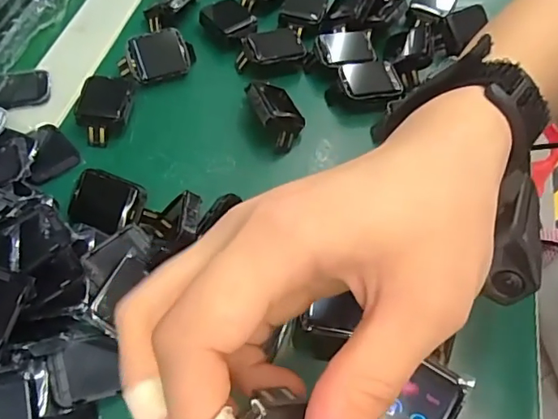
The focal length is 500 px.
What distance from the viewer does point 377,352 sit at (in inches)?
5.32

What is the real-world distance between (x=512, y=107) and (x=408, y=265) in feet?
0.292

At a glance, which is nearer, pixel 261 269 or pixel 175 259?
pixel 261 269

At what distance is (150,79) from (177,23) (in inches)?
2.45

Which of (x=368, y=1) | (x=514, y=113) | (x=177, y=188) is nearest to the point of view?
(x=514, y=113)

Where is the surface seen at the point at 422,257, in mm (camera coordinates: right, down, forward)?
(38, 13, 135)

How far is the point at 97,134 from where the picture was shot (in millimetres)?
309

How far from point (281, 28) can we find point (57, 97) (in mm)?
167

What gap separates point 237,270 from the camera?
12.5cm

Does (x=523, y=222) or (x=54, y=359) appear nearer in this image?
(x=523, y=222)

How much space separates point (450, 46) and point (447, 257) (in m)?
0.287

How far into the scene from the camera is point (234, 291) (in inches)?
4.83

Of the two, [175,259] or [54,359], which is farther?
[54,359]

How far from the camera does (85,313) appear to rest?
0.234 meters

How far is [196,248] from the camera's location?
5.96 inches

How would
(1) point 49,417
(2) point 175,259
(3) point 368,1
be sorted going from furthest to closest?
(3) point 368,1, (1) point 49,417, (2) point 175,259

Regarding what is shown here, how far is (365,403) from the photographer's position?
0.436 ft

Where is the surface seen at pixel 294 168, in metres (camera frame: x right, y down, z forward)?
(0.010, -0.026, 0.320)

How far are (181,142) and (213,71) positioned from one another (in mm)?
72

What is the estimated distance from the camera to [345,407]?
13.3 centimetres

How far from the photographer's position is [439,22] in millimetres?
382

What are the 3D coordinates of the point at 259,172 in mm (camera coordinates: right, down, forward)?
(-12, -23, 312)

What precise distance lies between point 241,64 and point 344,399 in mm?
274
